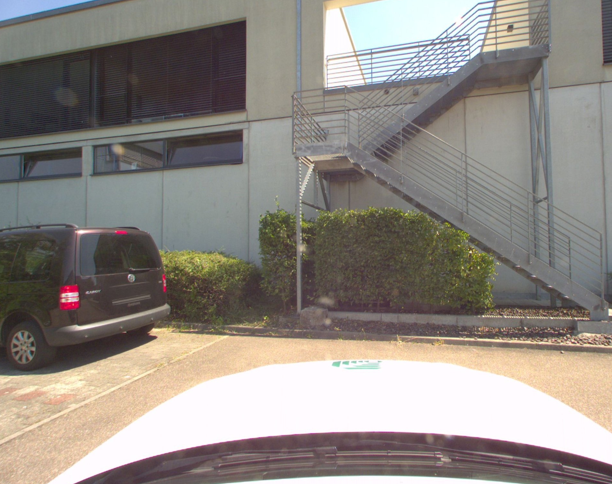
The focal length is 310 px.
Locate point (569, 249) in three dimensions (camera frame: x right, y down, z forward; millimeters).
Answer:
(5045, 129, 5284)

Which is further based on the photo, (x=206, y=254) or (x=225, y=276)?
(x=206, y=254)

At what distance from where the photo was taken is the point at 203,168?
9.65 metres

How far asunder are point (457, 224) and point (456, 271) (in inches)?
32.6

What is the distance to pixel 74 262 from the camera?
455cm

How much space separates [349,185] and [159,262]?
15.3 feet

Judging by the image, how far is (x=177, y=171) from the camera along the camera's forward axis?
32.8 ft

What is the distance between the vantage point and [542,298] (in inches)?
242

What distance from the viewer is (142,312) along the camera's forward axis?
16.7ft

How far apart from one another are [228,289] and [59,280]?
259 centimetres

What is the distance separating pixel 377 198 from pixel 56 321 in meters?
6.30

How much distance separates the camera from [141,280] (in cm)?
527

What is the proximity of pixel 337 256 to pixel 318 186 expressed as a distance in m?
2.14

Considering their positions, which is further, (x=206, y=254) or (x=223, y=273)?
(x=206, y=254)

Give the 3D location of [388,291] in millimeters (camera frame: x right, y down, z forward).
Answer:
(1552, 901, 5598)

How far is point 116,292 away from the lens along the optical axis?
16.2 ft

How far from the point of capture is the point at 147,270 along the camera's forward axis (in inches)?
212

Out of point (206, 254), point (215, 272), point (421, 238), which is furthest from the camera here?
point (206, 254)

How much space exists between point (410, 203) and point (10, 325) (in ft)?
21.5

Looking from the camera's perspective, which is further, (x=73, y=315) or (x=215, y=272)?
(x=215, y=272)

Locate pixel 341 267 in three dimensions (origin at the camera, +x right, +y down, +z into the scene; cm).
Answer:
(70, 47, 575)

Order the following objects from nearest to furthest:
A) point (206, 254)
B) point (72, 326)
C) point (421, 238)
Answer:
point (72, 326)
point (421, 238)
point (206, 254)

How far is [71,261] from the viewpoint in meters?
4.61
